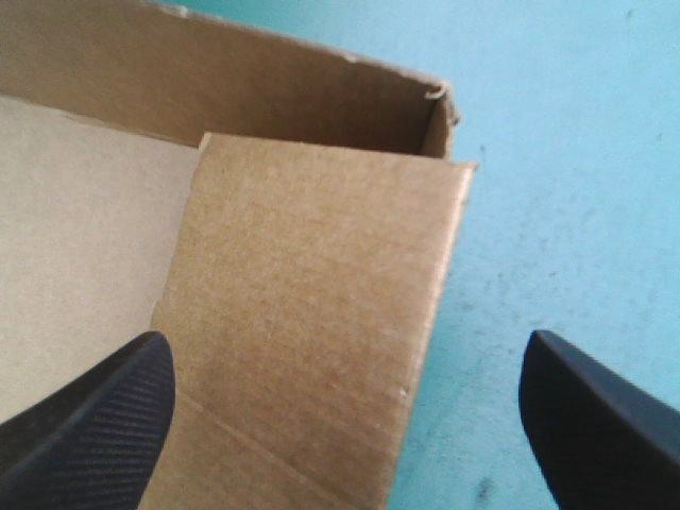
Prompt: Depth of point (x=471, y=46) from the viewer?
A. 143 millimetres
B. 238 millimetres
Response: B

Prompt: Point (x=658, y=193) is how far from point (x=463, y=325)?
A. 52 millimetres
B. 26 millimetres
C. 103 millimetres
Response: C

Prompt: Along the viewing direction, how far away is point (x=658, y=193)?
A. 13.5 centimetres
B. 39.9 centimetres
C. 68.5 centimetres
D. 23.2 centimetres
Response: D

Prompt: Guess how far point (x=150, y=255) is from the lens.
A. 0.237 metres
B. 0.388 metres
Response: A

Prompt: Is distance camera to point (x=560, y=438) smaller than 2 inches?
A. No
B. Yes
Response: A

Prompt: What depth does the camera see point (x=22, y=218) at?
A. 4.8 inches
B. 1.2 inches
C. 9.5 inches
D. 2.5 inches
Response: C

